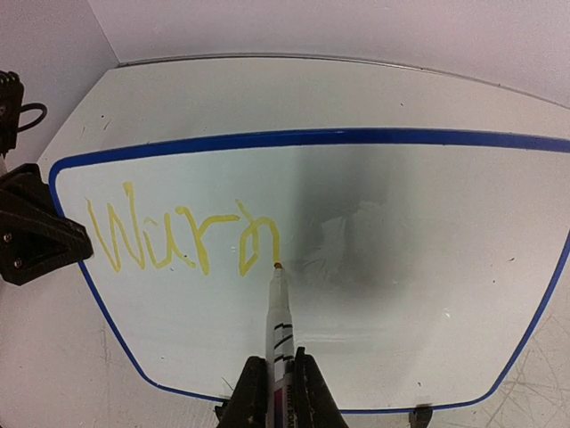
Q: Would you say the point at <74, 277> sits under 200 millimeters away from the camera?
A: Nope
Q: If you measured from the camera, would the point at <501, 372> or the point at <110, 85> be closer?
A: The point at <501, 372>
Q: Checking: how far is the point at <74, 277> from the point at <501, 372>?
A: 459 millimeters
Q: Along the viewing direction, how far away is the point at <442, 300>?
A: 143 millimeters
Q: Give the depth of the point at <410, 24> relative to the camera.
A: 400 millimeters
Q: Report the depth value at the point at <425, 399>.
A: 185 millimeters
Q: Depth to the point at <188, 97>, please.
A: 474 millimeters
Q: The point at <410, 24> from the point at <110, 85>, distance?
A: 598 millimeters
